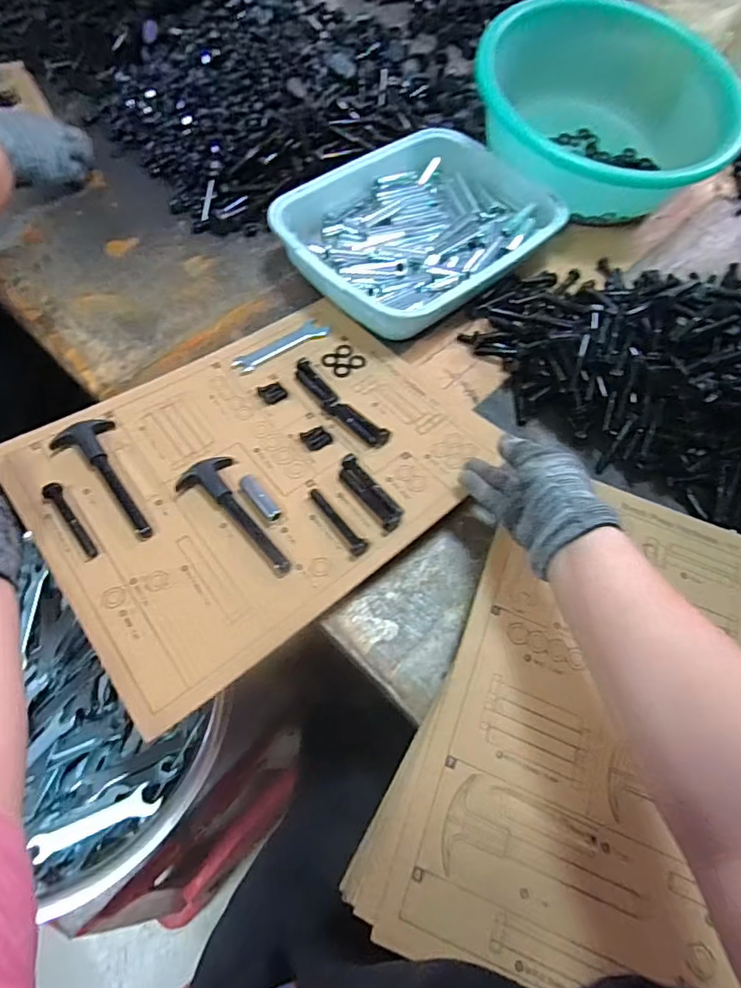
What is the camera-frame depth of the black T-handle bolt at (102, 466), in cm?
46.0
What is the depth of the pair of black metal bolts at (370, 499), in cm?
45.5
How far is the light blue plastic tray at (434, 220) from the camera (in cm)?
64.2
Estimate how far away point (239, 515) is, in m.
0.439
